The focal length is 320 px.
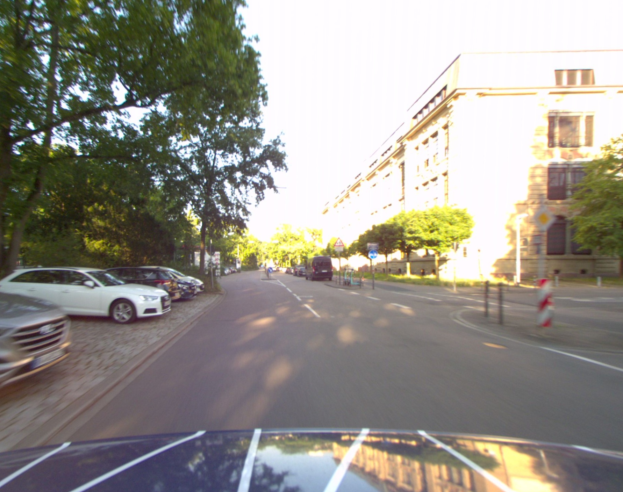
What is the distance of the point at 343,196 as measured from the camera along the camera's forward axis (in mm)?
73831

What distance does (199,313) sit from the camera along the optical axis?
10569 mm

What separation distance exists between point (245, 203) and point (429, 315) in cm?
1199

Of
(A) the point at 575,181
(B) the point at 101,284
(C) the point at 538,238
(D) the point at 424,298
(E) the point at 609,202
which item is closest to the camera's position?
(B) the point at 101,284

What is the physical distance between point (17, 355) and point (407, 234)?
24.9 meters

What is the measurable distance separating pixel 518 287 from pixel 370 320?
1624cm

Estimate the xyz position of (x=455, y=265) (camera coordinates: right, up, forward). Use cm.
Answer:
(1232, -191, 3089)

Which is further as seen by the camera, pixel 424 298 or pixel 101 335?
pixel 424 298

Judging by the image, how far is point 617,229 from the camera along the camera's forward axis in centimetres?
2599

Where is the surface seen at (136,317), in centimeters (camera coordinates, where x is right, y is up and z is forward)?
(-447, -179, 734)

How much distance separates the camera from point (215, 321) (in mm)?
9091

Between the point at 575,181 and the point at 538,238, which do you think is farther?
the point at 538,238

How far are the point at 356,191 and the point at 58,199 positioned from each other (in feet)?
172

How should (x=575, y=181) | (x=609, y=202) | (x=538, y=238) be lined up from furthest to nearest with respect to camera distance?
1. (x=538, y=238)
2. (x=575, y=181)
3. (x=609, y=202)

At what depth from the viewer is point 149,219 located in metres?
18.4

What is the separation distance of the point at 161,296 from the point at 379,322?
5.91m

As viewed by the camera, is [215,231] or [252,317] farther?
[215,231]

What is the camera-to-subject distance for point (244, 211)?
1717 cm

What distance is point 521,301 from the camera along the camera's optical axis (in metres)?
14.5

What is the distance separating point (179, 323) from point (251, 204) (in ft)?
34.9

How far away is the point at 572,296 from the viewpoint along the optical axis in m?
16.6

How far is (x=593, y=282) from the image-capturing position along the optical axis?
1015 inches

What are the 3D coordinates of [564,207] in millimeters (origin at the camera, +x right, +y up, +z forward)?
(21517, 3197, 32455)
